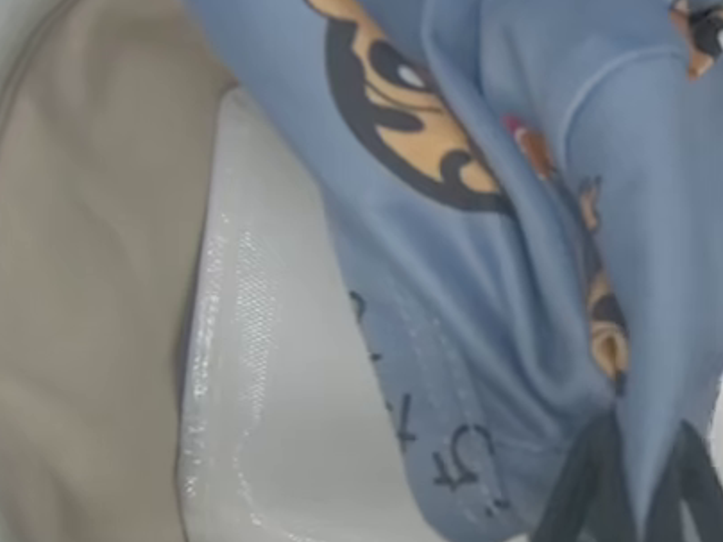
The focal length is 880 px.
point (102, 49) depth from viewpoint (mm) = 269
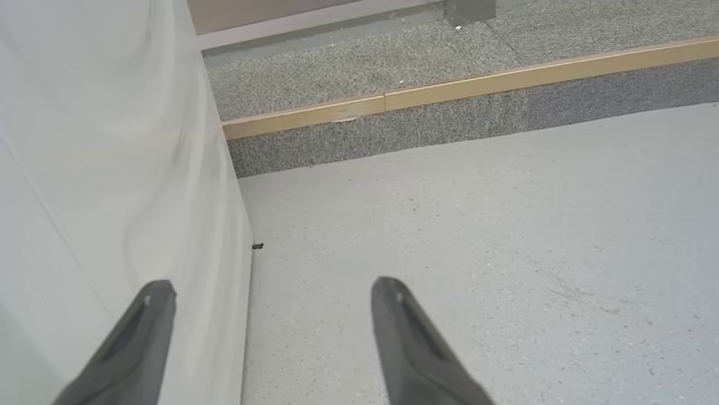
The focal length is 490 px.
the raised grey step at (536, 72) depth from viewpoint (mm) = 877
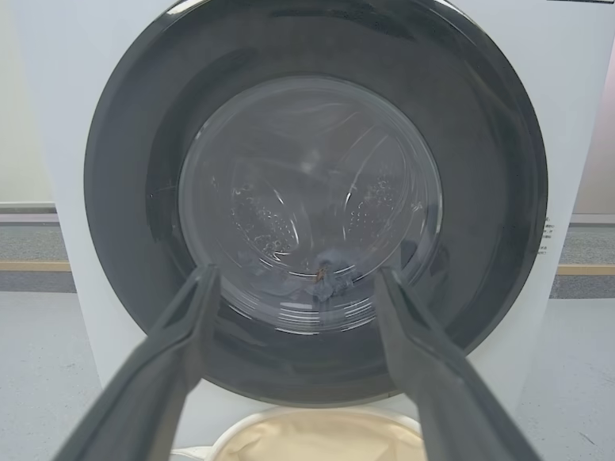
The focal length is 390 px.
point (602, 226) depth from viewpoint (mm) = 1310
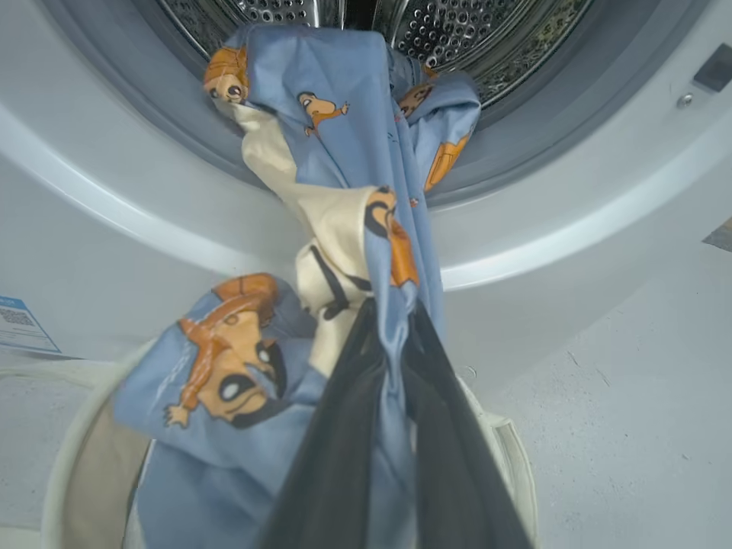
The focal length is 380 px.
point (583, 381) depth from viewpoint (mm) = 663
